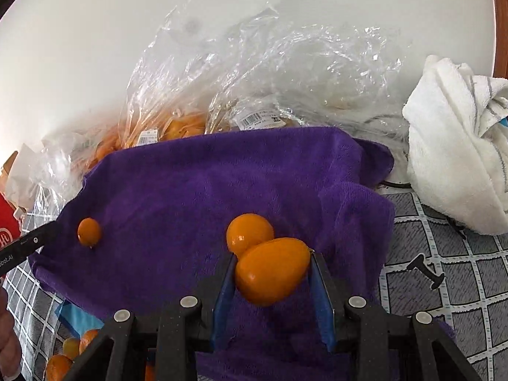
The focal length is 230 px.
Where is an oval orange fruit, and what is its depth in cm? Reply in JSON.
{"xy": [273, 267], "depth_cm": 10.2}
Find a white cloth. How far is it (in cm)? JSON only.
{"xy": [463, 171], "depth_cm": 12.1}
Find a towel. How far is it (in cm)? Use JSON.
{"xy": [164, 202], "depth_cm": 22.2}
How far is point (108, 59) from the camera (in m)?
0.291
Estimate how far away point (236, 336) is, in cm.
12.3
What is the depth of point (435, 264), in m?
0.125
